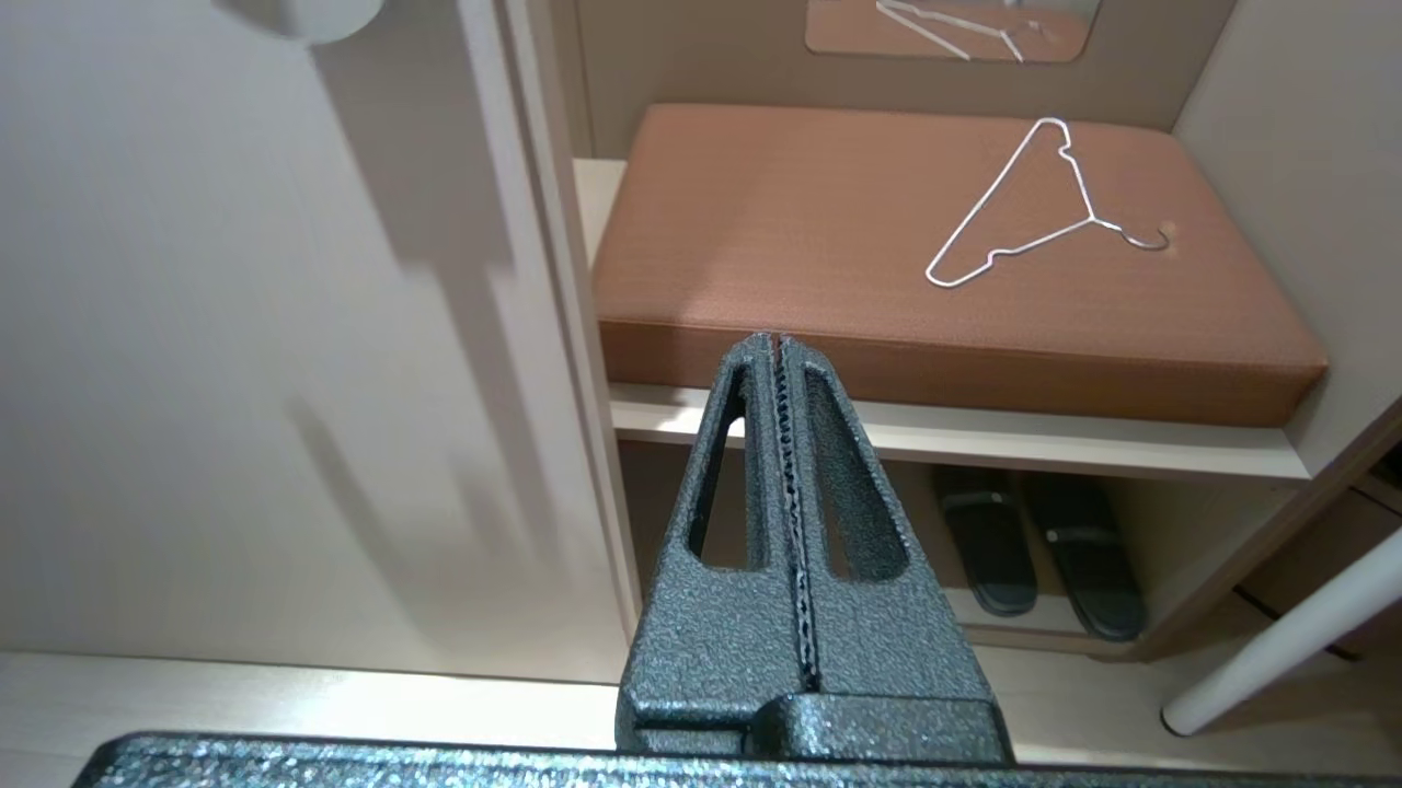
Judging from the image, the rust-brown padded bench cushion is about 0.677 m long.
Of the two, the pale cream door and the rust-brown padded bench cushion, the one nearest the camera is the pale cream door.
